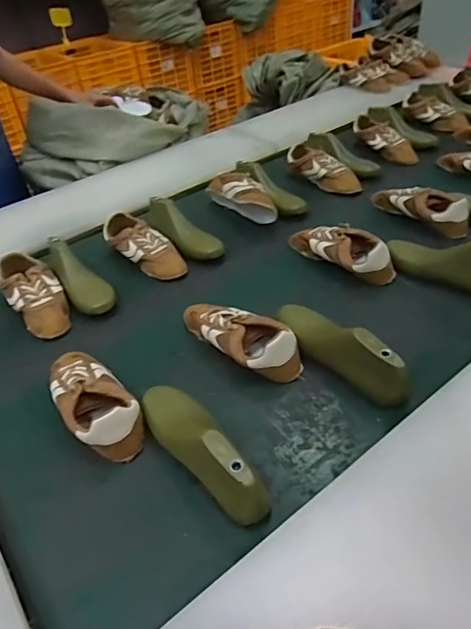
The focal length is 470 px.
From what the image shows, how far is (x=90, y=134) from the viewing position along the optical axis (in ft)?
4.571

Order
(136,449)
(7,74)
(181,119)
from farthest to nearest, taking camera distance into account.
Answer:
1. (181,119)
2. (7,74)
3. (136,449)

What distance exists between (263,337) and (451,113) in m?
1.148

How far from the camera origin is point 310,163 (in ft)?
4.080

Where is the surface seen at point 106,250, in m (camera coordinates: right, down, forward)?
(-0.285, -0.141, 1.047)

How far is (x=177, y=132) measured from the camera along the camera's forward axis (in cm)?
145.7

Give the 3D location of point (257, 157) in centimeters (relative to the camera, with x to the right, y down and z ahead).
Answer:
(6.3, -44.6, 135.1)

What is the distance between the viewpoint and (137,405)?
66.9 centimetres

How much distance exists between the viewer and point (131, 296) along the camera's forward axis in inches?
37.92

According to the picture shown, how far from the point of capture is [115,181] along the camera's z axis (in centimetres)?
126.3

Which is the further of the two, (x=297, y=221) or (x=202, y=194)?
(x=202, y=194)

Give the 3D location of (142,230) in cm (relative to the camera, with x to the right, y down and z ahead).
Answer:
(-20.3, -18.4, 104.0)

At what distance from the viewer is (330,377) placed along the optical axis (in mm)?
744

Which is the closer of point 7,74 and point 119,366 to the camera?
point 119,366

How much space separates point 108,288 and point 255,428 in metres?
0.454

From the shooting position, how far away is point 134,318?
0.893 meters

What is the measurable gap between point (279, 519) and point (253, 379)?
237mm

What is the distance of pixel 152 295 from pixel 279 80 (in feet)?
4.150

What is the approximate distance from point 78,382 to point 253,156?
90.5cm

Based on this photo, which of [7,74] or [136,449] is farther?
[7,74]

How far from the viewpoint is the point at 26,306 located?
89.6 cm

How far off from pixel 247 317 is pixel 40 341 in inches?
15.53

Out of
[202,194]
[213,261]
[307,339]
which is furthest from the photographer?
[202,194]
